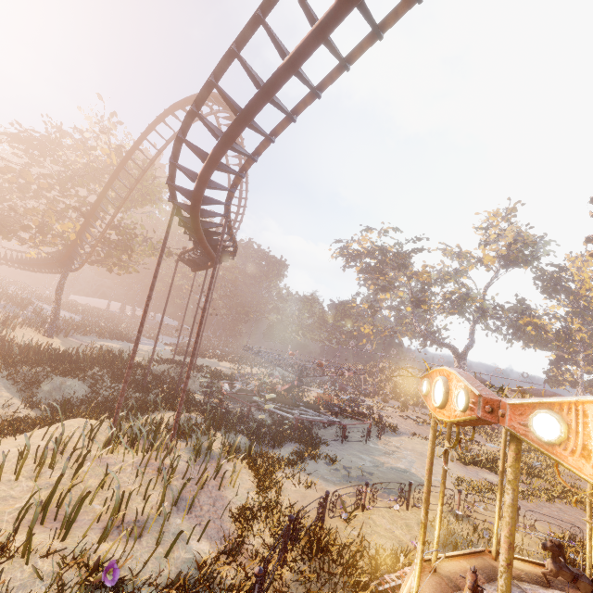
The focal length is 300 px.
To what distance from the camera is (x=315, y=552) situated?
7324 millimetres

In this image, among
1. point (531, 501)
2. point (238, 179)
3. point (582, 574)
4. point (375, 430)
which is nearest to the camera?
point (582, 574)

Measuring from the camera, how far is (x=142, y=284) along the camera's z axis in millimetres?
74062

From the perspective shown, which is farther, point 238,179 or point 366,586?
point 238,179

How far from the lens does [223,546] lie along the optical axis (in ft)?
23.2

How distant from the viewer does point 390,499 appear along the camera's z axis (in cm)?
1060

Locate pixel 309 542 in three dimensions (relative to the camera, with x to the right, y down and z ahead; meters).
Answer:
(0.34, 6.63, 7.99)

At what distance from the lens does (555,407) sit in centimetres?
236

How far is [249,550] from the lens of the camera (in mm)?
7488

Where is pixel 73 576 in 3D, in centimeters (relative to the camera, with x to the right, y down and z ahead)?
(-372, 468, 495)

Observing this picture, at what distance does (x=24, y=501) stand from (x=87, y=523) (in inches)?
60.2

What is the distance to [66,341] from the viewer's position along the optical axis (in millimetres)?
27641

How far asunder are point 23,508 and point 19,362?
40.1 ft

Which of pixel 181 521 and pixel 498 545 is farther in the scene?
pixel 181 521

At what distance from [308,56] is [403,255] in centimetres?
3926

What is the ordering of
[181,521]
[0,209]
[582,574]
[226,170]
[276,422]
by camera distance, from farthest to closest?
[0,209] > [276,422] > [226,170] > [181,521] > [582,574]

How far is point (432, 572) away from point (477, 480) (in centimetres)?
1310

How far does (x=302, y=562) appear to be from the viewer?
7.32 metres

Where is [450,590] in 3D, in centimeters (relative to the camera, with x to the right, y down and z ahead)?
(284, 542, 546)

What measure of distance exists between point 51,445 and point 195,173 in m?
9.62

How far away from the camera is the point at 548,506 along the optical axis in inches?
541

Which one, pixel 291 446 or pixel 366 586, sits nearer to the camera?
pixel 366 586

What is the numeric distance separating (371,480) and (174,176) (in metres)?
14.6
